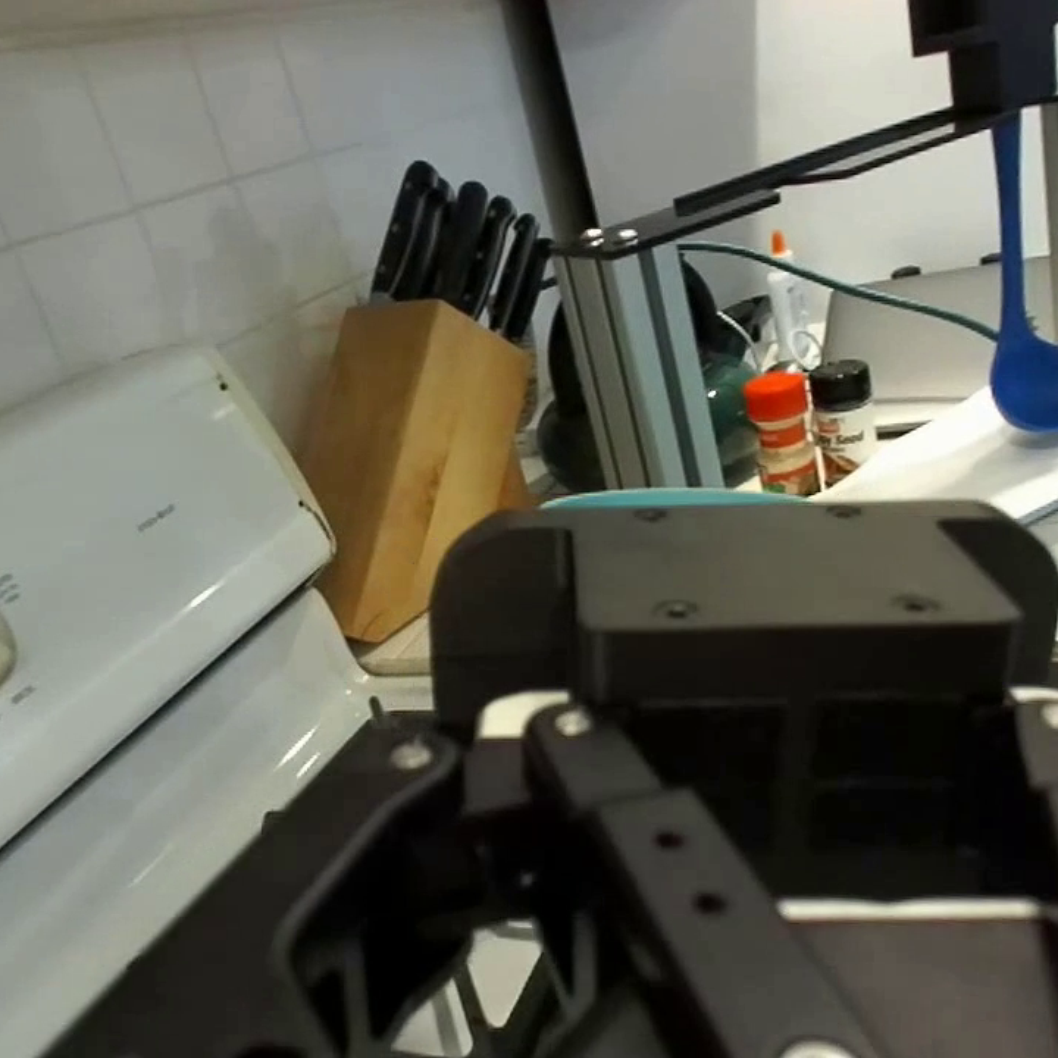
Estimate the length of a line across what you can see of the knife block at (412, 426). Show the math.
True span ~ 24.4 cm
Edge pixels: (411, 621), (414, 302)
Apparent span = sqrt((414 - 411)**2 + (621 - 302)**2) = 319 px
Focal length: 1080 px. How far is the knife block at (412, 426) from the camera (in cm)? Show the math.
Distance from the camera = focal length * true span / apparent span = 1080 * 24.4 / 319 = 82.6 cm
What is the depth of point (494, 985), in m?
0.53
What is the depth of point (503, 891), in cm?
12.0
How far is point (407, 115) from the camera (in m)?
1.04
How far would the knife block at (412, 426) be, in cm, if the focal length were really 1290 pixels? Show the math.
Distance from the camera = focal length * true span / apparent span = 1290 * 24.4 / 319 = 98.7 cm
